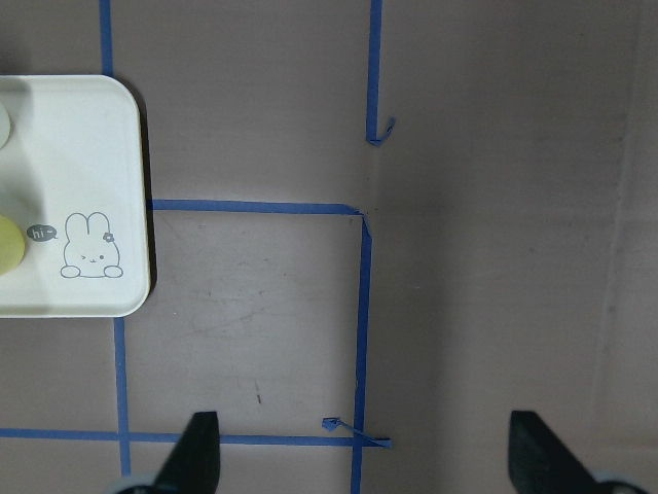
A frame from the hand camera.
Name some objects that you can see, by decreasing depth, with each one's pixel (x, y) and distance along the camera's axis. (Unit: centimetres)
- blue tape: [135, 437]; 49.2 cm
- blue tape: [332, 423]; 49.1 cm
- blue tape: [4, 432]; 49.0 cm
- blue tape: [120, 366]; 47.8 cm
- blue tape: [366, 246]; 46.0 cm
- blue tape: [169, 205]; 45.1 cm
- white tray: [71, 170]; 44.2 cm
- blue tape: [372, 119]; 43.9 cm
- yellow round object: [12, 245]; 43.2 cm
- white round object: [5, 124]; 42.4 cm
- blue tape: [106, 19]; 42.2 cm

